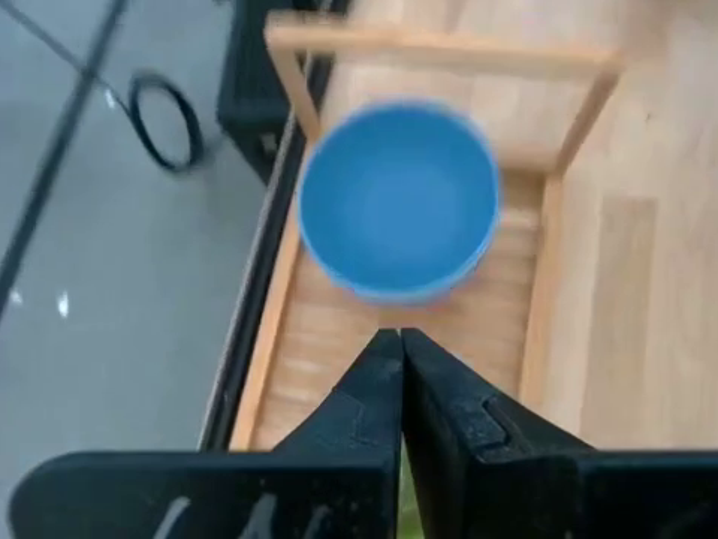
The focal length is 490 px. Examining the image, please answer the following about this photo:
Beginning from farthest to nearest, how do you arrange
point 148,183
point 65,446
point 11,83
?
point 11,83 → point 148,183 → point 65,446

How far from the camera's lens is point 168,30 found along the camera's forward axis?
5.467ft

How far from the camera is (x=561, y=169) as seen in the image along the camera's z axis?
0.452 meters

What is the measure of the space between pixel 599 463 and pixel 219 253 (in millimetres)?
1430

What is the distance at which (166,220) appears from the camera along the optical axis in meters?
1.452

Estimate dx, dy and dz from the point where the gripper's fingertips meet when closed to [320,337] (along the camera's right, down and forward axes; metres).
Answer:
(-0.046, 0.043, 0.341)

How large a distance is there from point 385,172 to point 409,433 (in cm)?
32.1

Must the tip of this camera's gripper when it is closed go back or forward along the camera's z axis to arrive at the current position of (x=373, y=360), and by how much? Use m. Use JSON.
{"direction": "back", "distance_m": 0.020}

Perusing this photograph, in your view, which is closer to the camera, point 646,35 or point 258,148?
point 646,35

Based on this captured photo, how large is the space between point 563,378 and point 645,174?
0.702 feet

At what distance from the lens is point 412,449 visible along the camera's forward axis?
0.092m

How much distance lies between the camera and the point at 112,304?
1.402 meters

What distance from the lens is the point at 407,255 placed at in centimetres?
38.6

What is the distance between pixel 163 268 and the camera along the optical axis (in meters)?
1.411

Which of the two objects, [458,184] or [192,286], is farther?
[192,286]

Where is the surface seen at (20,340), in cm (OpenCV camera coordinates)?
(-99.9, 20.9, 140.7)

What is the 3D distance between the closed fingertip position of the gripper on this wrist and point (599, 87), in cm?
32.8

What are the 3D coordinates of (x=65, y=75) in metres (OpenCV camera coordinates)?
(-1.019, -0.671, 1.664)

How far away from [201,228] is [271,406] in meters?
1.095

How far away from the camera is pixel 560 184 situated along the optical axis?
0.454 meters

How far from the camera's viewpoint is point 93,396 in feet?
4.371

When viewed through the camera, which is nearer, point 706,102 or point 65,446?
point 706,102

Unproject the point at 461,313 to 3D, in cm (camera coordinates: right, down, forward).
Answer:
(9.4, 4.1, 44.4)

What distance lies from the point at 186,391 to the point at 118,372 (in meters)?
0.212

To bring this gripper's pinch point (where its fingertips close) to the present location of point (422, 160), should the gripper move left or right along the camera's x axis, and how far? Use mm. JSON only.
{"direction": "right", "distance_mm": 41}

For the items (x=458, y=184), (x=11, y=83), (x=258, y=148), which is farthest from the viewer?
(x=11, y=83)

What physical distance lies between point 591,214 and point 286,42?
1.030 ft
